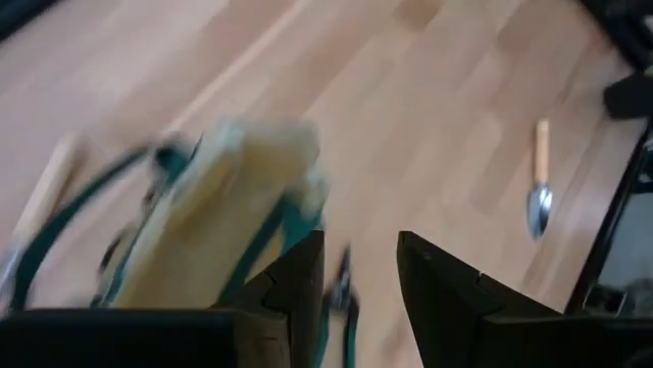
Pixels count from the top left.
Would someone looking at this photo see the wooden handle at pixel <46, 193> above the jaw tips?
Yes
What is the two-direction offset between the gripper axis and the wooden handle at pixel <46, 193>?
26.5 cm left, 5.0 cm down
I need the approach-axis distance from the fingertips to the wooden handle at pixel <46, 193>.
About 17.6 cm
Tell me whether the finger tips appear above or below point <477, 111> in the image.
Below
